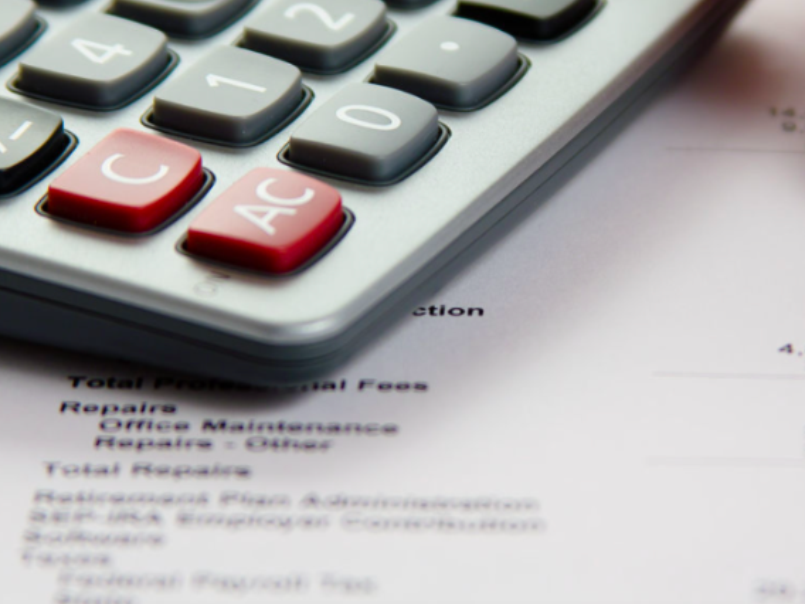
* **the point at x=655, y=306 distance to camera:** 17.7 cm
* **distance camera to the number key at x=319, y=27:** 18.7 cm
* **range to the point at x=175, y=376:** 17.0 cm
